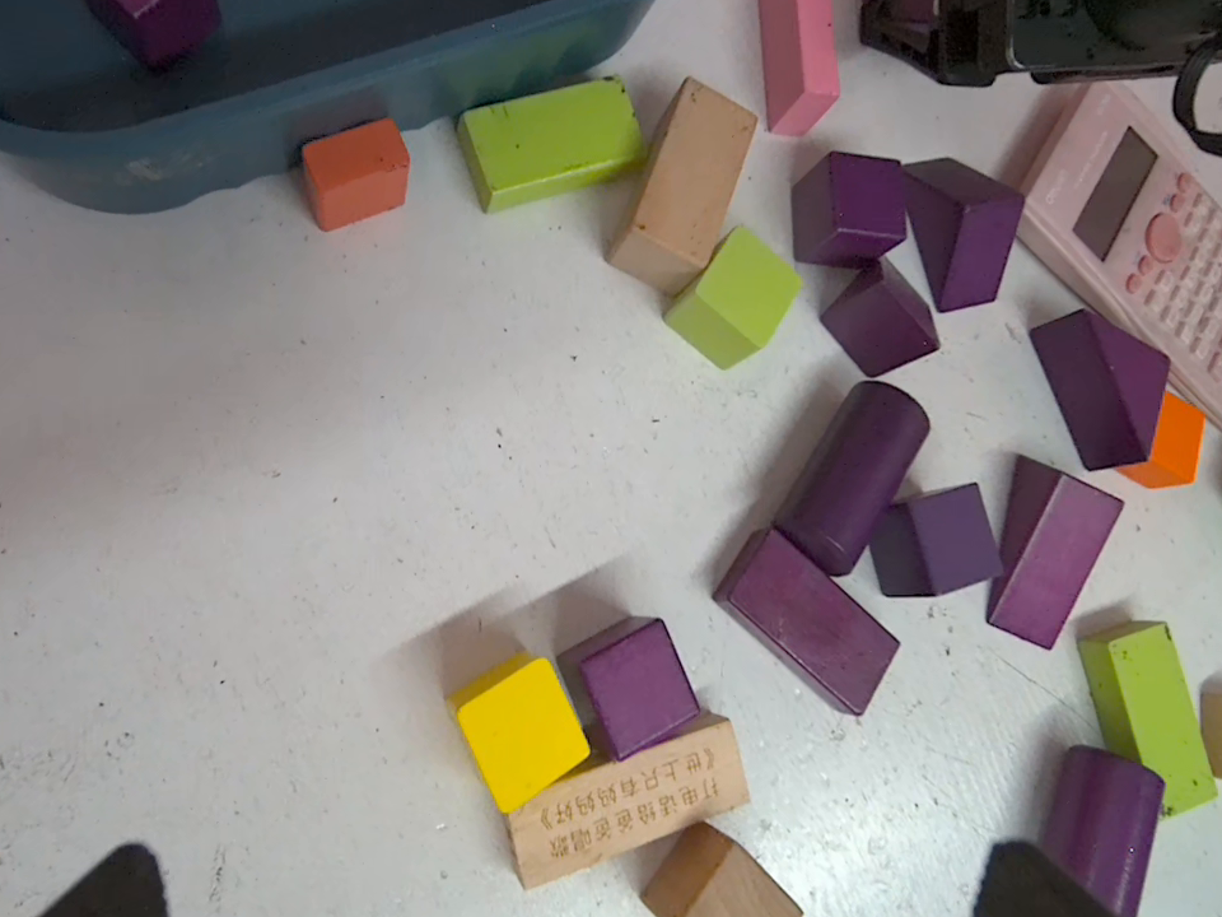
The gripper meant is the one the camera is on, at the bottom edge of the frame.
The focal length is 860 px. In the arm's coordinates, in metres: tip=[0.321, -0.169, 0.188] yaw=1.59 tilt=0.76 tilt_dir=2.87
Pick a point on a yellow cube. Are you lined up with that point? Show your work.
Yellow cube: at (519, 726)
Spot straight below the gripper: (420, 740)
Offset right in the image ≈ 0.023 m
Offset up in the image ≈ 0.006 m
Image right, in the arm's axes = (cos(yaw), sin(yaw)) = (cos(1.59), sin(1.59)) = (-0.019, 1.000)
Image up, in the arm's axes = (-sin(yaw), cos(yaw)) = (-1.000, -0.019)
Move = offset right × image right + offset up × image up = 0.023 × (-0.019, 1.000) + 0.006 × (-1.000, -0.019) = (-0.006, 0.023) m
Target = tip + move = (0.321, -0.169) + (-0.006, 0.023) = (0.315, -0.146) m
Length of the move = √((-0.006)² + 0.023²) = 0.024 m
Lined up (within 0.02 m)? 0.024 ≥ 0.02, so no
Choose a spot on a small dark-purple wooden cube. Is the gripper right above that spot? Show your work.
Small dark-purple wooden cube: at (936, 550)
Spot straight below the gripper: (420, 740)
Offset right in the image ≈ 0.160 m
Offset up in the image ≈ 0.053 m
Image right, in the arm's axes = (cos(yaw), sin(yaw)) = (cos(1.59), sin(1.59)) = (-0.019, 1.000)
Image up, in the arm's axes = (-sin(yaw), cos(yaw)) = (-1.000, -0.019)
Move = offset right × image right + offset up × image up = 0.160 × (-0.019, 1.000) + 0.053 × (-1.000, -0.019) = (-0.056, 0.159) m
Target = tip + move = (0.321, -0.169) + (-0.056, 0.159) = (0.265, -0.010) m
Length of the move = √((-0.056)² + 0.159²) = 0.169 m
Lined up (within 0.02 m)? 0.169 ≥ 0.02, so no
